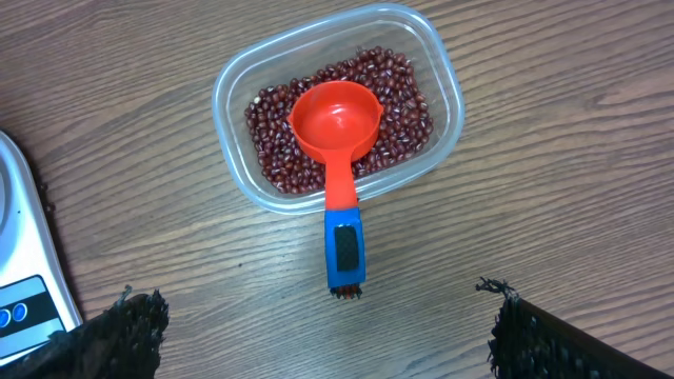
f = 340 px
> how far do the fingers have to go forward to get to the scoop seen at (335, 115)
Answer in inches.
Roughly 7.6 inches.
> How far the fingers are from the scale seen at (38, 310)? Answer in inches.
approx 12.1 inches
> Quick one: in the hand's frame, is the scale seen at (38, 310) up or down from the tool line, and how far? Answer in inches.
For the arm to point straight at the scale seen at (38, 310), its up/down shift in the end effector's frame is 5.3 inches down.
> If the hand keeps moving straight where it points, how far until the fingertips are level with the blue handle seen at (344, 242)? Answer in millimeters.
Estimated 96 millimeters.
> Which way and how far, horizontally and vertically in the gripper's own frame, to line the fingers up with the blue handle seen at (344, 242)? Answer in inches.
Shift 0.2 inches to the right and 1.6 inches down.
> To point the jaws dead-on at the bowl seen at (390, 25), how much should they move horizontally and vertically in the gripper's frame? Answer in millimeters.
To line the gripper up with the bowl seen at (390, 25) in its own frame, it should move 37 millimeters to the right and 75 millimeters up.
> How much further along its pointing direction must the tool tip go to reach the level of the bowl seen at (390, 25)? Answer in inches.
7.4 inches along the approach axis.
